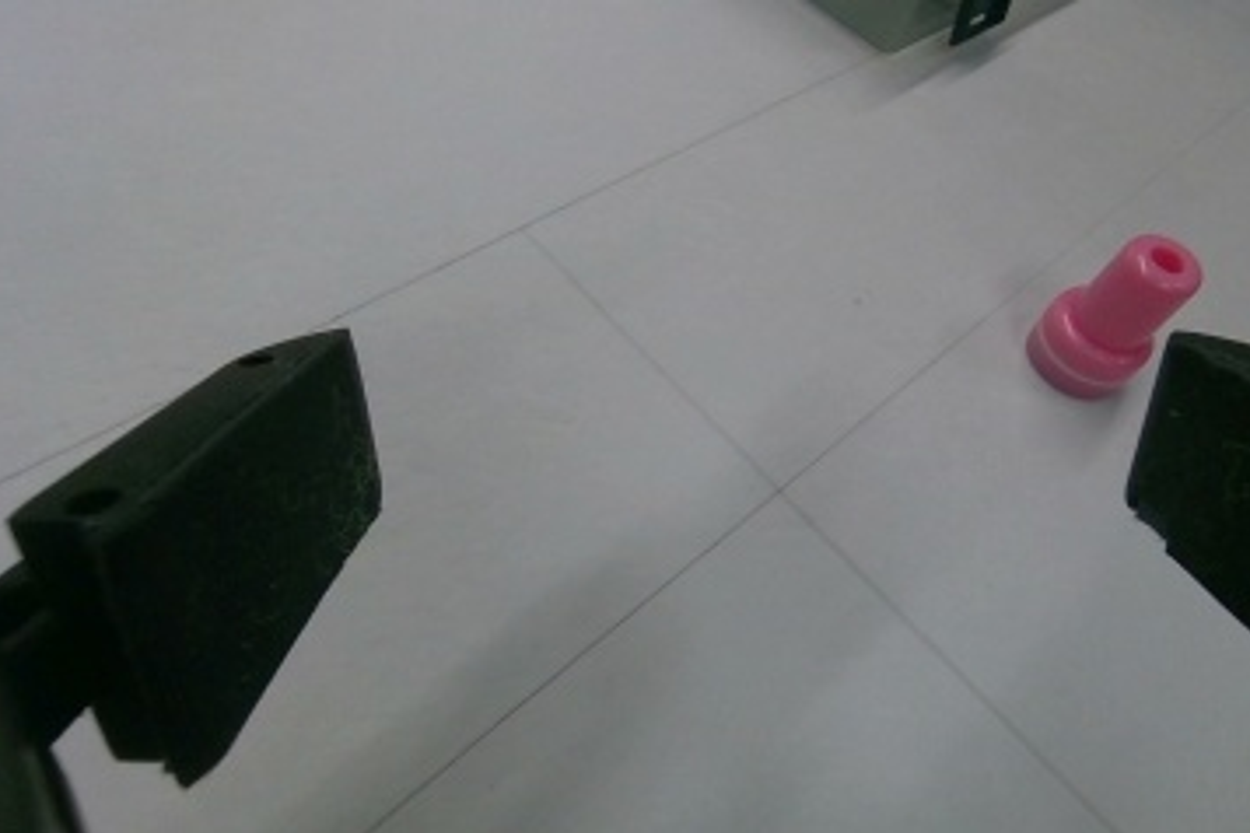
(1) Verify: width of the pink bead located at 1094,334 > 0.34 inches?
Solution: yes
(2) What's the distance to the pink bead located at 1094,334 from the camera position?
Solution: That's 176 millimeters.
